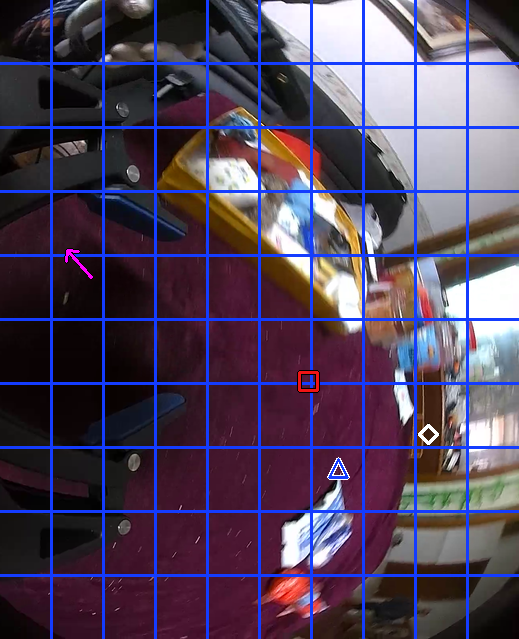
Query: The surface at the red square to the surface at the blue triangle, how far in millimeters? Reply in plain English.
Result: The direct distance between the surface at the red square and the surface at the blue triangle works out to 151 mm.
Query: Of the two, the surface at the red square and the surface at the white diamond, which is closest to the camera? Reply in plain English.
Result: Depth-wise, of the surface at the red square and the surface at the white diamond, the nearer is the surface at the red square.
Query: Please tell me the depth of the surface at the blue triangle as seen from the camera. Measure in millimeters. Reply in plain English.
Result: The camera sees the surface at the blue triangle at a depth of 287 mm.
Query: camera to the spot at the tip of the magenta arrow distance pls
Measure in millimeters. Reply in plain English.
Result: From the viewpoint of this photo, the spot at the tip of the magenta arrow is 131 mm away.
